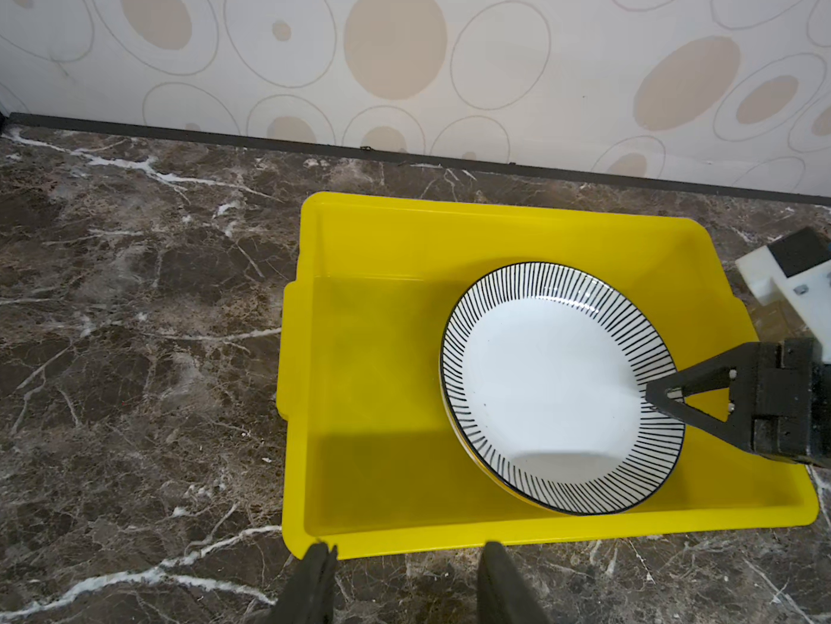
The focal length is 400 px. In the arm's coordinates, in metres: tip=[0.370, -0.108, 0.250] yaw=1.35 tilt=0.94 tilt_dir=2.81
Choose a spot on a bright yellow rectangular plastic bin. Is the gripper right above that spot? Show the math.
Bright yellow rectangular plastic bin: pixel (387, 488)
Where the gripper would land: (359, 563)
Offset right in the image ≈ 0.026 m
Offset up in the image ≈ 0.049 m
Image right, in the arm's axes = (cos(yaw), sin(yaw)) = (cos(1.35), sin(1.35)) = (0.219, 0.976)
Image up, in the arm's axes = (-sin(yaw), cos(yaw)) = (-0.976, 0.219)
Move = offset right × image right + offset up × image up = 0.026 × (0.219, 0.976) + 0.049 × (-0.976, 0.219) = (-0.042, 0.036) m
New position = tip + move = (0.370, -0.108) + (-0.042, 0.036) = (0.328, -0.072) m
Length of the move = √((-0.042)² + 0.036²) = 0.055 m
Lined up (within 0.02 m)? 0.055 ≥ 0.02, so no
